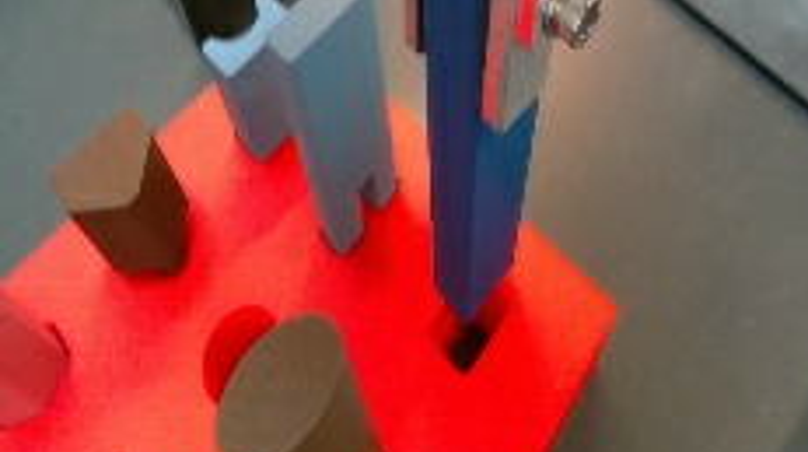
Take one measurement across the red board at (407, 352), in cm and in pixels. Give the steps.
Physical size ≈ 23.5 cm
Edges: (71, 352), (599, 352)
Size in the image = 599 − 71 = 528 px
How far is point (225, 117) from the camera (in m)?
0.30
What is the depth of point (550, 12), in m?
0.11
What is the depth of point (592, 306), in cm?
24.6
